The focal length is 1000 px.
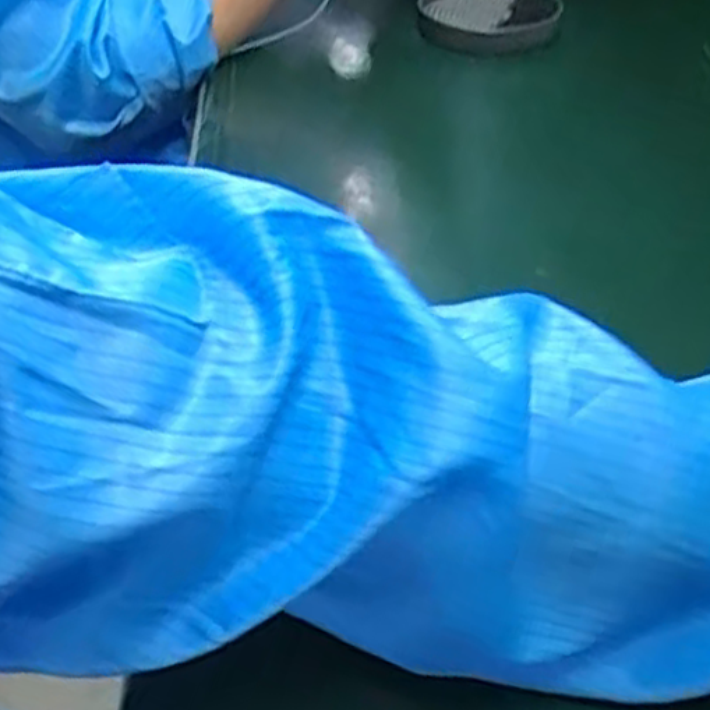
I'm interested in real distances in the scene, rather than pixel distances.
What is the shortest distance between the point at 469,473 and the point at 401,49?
2.102ft

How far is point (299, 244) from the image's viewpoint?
0.267 meters

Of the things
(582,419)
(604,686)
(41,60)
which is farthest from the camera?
(41,60)

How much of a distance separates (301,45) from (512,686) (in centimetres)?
68.6

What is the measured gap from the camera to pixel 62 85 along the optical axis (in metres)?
0.684

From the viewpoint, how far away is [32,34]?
678 millimetres

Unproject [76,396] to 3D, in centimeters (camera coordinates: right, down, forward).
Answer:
(-6.3, 0.9, 22.9)

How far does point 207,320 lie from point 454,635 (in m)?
0.138

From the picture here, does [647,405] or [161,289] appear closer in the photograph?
[161,289]

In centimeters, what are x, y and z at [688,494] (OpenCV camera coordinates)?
(9.7, 4.1, 28.8)

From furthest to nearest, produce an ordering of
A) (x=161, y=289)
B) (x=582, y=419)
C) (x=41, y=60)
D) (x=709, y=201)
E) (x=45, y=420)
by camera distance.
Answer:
(x=709, y=201)
(x=41, y=60)
(x=582, y=419)
(x=161, y=289)
(x=45, y=420)

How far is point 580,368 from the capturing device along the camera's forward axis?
0.290m

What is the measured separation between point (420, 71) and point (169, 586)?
0.651 meters

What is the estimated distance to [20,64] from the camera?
0.678 meters

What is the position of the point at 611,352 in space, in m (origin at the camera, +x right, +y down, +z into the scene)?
(0.076, -0.001, 0.294)

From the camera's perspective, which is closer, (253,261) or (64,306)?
(64,306)

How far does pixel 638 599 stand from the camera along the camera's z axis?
301 millimetres

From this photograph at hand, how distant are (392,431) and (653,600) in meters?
0.107

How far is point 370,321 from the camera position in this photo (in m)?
0.265

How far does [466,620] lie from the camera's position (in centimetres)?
31.3

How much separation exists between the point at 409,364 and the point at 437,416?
15 millimetres

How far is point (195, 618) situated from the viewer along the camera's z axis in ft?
0.911

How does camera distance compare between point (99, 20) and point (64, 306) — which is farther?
point (99, 20)
